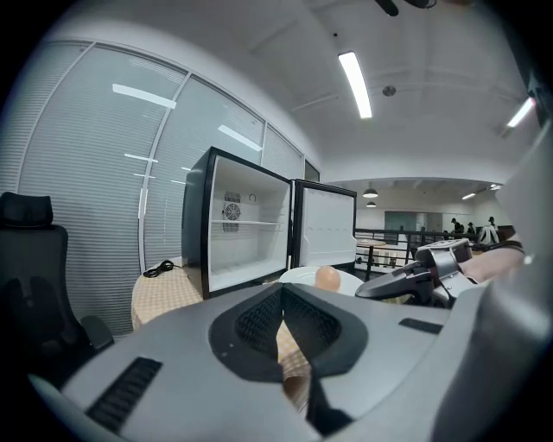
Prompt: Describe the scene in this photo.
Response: A small fridge with a black outside and a white inside stands open on a table in a bright indoor space. A gripper reaches in from the bottom of the view, with a second gripper device off to the right. Glass panels with blinds and a black office chair are on the left, and a railing and hanging lamps are in the background.

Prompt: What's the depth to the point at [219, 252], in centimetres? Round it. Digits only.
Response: 58

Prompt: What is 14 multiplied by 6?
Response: 84

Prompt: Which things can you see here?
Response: An open mini fridge, a round egg-like object, a plate, a table, a black cable, an office chair, grippers, glass panels with blinds, a railing and ceiling lights.

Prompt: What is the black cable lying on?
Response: The table with the patterned cloth

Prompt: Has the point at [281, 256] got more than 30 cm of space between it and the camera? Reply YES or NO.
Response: YES

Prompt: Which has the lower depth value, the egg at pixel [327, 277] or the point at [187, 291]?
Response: egg at pixel [327, 277]

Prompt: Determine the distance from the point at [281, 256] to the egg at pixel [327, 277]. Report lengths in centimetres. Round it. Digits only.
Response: 45

